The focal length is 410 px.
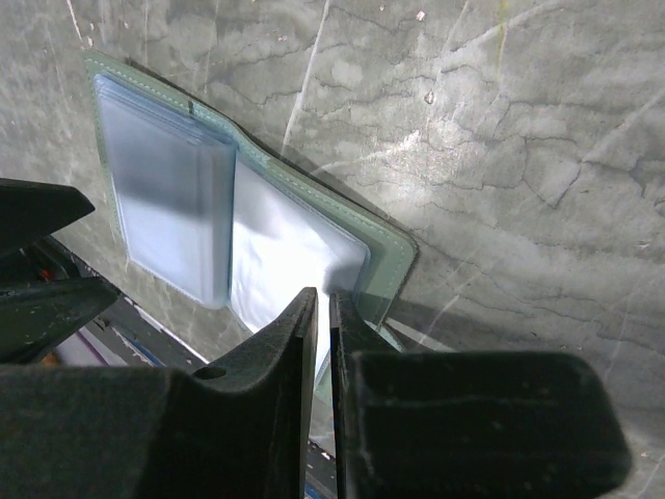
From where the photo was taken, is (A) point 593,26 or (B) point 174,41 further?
(B) point 174,41

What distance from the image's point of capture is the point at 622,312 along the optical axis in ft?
0.317

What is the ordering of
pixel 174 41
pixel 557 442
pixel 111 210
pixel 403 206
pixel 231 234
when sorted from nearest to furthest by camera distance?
pixel 557 442, pixel 403 206, pixel 174 41, pixel 231 234, pixel 111 210

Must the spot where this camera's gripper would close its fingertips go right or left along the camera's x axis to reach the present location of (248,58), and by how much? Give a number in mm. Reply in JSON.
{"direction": "left", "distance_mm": 26}

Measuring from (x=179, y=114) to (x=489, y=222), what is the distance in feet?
0.421

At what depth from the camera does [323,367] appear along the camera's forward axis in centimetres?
17.6

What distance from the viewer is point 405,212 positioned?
12.2 centimetres

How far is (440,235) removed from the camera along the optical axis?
118 millimetres

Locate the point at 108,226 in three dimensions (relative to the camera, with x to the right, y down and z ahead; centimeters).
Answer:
(-16.1, -1.4, 28.1)

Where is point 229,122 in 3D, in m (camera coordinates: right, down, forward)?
(-0.041, -0.046, 0.149)

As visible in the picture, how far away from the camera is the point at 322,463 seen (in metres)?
0.244

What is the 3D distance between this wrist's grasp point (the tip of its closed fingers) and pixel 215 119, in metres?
0.078

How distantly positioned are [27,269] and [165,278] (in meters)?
0.295

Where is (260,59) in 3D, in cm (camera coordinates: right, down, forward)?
(-2.5, -5.9, 12.9)

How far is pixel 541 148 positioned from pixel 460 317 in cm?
5.8

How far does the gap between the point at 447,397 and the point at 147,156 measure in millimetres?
180

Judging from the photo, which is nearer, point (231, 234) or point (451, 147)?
point (451, 147)

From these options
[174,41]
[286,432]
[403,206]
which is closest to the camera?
[286,432]

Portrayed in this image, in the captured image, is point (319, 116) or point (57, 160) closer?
point (319, 116)

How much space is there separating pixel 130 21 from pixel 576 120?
0.540 ft

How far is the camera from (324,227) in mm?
140

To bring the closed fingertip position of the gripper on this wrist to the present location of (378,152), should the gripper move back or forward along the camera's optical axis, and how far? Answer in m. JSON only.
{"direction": "back", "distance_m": 0.032}

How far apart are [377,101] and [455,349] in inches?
3.25

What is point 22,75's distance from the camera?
250 mm

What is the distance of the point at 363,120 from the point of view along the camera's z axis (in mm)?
116

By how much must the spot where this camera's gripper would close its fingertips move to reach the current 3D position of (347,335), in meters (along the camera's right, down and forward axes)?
(0.005, 0.005, -0.051)

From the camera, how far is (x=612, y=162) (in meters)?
0.084
